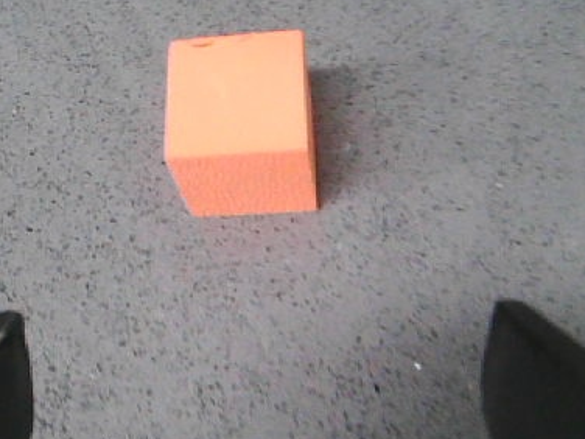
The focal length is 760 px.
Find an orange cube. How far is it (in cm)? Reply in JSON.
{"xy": [238, 119], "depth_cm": 31.5}
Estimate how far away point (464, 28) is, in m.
0.396
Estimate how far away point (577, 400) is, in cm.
8.7
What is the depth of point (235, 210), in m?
0.355
